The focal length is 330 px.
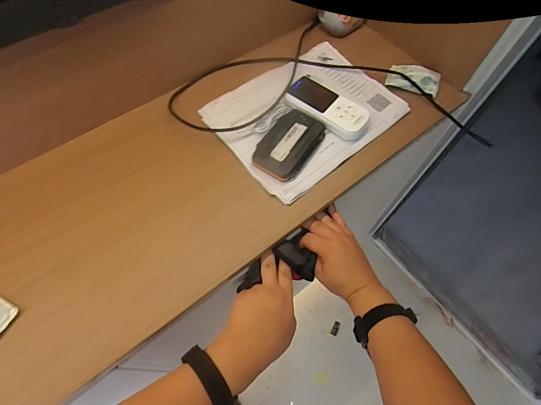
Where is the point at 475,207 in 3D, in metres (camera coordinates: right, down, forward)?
(1.024, 0.023, 1.665)

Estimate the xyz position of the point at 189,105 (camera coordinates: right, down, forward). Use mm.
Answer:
(-139, -166, 574)

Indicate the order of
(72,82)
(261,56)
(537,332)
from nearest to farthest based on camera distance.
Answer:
1. (72,82)
2. (261,56)
3. (537,332)

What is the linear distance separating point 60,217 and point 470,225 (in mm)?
1759

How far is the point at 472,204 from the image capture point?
5.472 feet

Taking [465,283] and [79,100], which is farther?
[465,283]

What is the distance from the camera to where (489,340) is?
1386 mm

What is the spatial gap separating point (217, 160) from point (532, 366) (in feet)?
5.422

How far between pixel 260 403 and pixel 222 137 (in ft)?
3.542

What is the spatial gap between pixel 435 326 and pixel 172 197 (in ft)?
4.567

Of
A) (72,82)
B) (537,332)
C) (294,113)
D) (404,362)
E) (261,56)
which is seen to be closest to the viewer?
(404,362)

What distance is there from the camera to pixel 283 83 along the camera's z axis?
596 mm

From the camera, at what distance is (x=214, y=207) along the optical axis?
19.42 inches

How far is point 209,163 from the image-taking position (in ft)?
1.716

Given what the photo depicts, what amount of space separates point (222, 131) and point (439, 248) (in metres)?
1.548

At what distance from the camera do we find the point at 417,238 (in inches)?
70.23

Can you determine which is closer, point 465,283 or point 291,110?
point 291,110

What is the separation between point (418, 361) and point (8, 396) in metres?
0.454

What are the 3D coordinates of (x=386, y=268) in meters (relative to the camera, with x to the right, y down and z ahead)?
(0.543, 0.309, 1.560)

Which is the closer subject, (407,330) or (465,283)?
(407,330)

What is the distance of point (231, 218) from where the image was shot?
0.484 m

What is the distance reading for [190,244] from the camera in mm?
466

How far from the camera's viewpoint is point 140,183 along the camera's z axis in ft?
1.659
